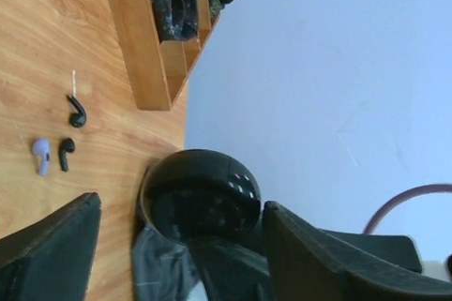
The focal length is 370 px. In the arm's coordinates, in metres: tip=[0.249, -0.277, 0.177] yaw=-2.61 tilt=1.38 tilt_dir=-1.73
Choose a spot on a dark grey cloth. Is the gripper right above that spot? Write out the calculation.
Dark grey cloth: pixel (165, 275)
Spot straight below the gripper: (178, 207)
Error right in the image ≈ 0.392 m (as if seen from straight overhead; perspective puts the point's pixel left of the landing spot)
Error up in the image ≈ -0.162 m
Image right, in the arm's axes = (cos(yaw), sin(yaw)) = (cos(-2.61), sin(-2.61)) = (-0.862, -0.507)
Image up, in the arm's axes = (-sin(yaw), cos(yaw)) = (0.507, -0.862)
Move = error right × image right + error up × image up = 0.392 × (-0.862, -0.507) + (-0.162) × (0.507, -0.862) = (-0.420, -0.059) m
Goal = tip + move = (0.249, -0.277) + (-0.420, -0.059) = (-0.171, -0.336) m
Length of the move = √((-0.420)² + (-0.059)²) = 0.424 m
Lined up (within 0.02 m)? 0.424 ≥ 0.02, so no
